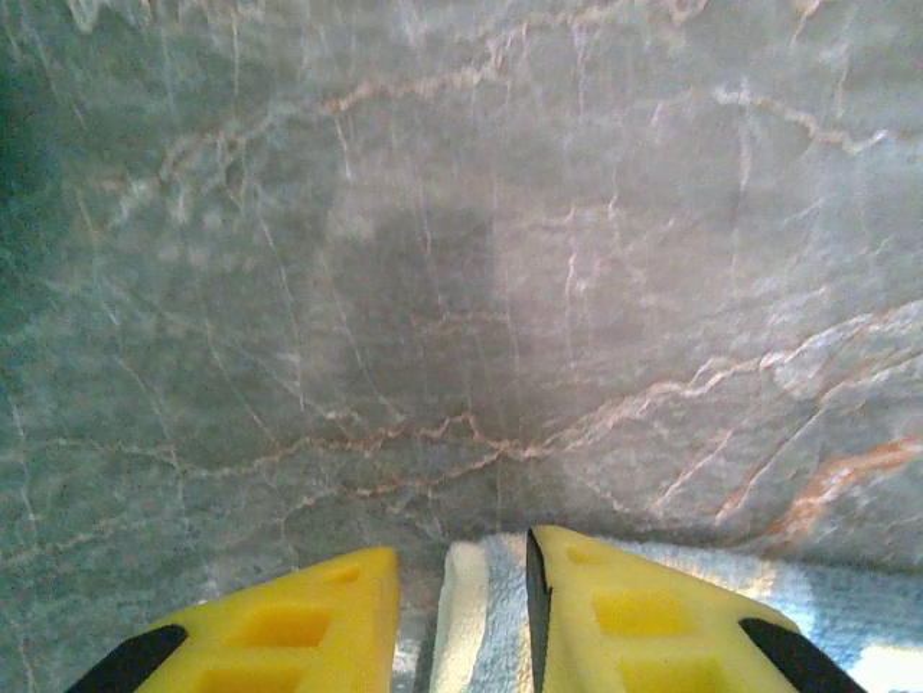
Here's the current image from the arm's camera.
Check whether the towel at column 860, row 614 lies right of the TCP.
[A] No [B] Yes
[B]
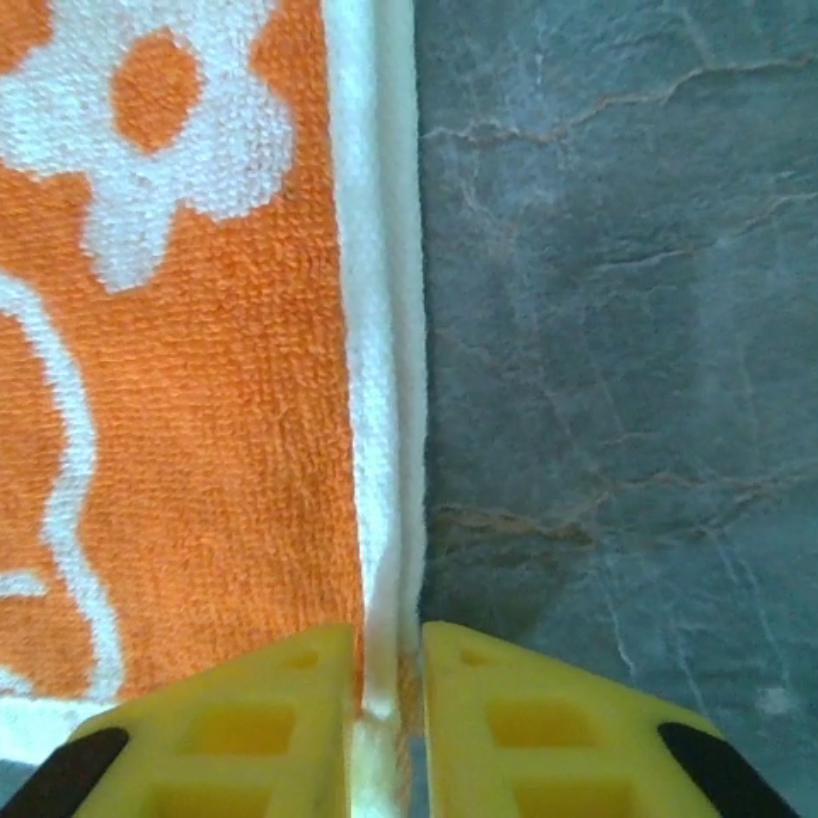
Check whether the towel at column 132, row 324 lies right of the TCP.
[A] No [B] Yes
[A]
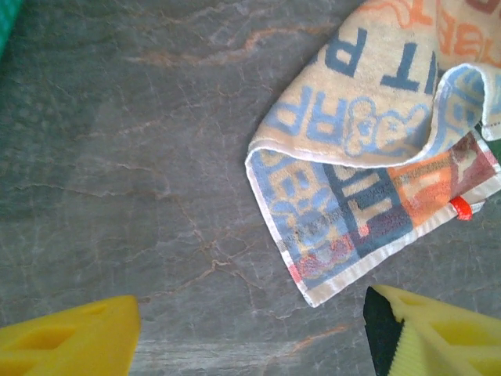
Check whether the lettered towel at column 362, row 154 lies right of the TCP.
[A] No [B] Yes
[B]
